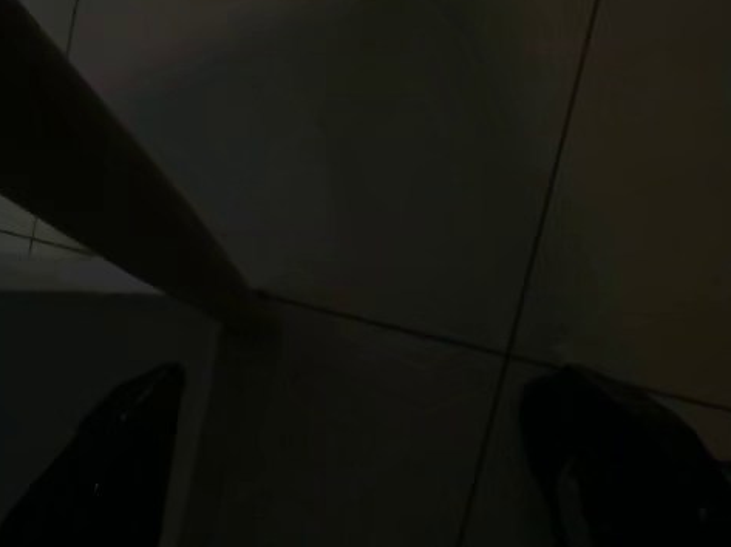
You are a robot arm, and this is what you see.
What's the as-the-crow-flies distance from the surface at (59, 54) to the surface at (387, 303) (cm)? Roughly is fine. 52
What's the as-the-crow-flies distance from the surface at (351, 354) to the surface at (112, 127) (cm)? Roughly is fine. 49
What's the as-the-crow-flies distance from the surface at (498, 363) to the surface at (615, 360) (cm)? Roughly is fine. 12
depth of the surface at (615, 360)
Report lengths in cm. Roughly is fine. 65
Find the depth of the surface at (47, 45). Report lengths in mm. 190
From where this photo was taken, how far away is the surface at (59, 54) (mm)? 200
